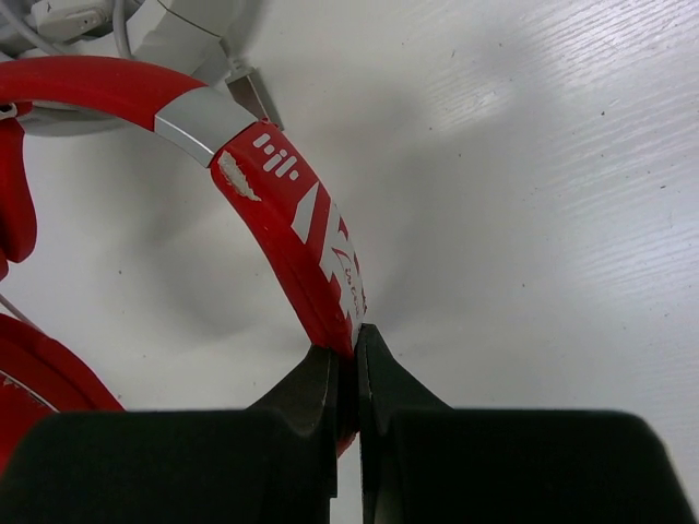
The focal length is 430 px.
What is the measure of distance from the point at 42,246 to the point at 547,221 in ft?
1.23

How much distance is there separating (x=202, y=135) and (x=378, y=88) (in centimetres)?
14.5

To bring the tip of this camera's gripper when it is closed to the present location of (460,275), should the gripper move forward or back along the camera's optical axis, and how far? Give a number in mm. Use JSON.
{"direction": "forward", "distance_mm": 92}

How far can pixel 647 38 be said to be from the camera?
175 mm

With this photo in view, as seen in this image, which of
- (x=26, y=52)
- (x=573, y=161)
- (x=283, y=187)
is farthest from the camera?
(x=573, y=161)

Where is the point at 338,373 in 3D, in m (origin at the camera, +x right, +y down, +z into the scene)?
(-0.004, 0.024, 0.098)

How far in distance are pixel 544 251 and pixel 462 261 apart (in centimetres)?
4.2

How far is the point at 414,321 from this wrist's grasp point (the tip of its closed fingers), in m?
0.12

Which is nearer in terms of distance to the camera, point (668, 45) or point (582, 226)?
point (668, 45)

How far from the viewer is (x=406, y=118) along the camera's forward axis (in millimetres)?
217

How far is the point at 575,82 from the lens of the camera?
18.8 centimetres

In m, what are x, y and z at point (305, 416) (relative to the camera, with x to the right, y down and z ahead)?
(-0.009, 0.025, 0.071)

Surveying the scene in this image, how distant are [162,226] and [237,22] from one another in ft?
0.47

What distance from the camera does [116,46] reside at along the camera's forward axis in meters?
0.17

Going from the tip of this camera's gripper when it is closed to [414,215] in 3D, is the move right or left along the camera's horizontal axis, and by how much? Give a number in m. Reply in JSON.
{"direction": "right", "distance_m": 0.034}

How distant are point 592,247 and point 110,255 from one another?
0.32 metres

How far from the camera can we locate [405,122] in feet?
0.72

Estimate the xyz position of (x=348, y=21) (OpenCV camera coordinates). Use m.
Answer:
(-0.004, -0.120, 0.208)

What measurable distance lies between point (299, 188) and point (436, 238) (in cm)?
14.3

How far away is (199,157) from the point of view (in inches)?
3.68

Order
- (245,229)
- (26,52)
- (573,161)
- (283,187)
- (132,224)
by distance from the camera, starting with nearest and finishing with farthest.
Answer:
(283,187), (26,52), (573,161), (245,229), (132,224)

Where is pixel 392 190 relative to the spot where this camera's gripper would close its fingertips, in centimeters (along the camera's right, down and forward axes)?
(2.2, -6.3, 8.5)

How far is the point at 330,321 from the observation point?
111mm

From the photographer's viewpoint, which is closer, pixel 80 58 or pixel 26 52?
pixel 80 58

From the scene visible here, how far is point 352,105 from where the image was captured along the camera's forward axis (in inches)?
8.81

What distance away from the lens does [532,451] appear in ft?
0.10

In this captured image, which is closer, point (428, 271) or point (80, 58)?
point (80, 58)
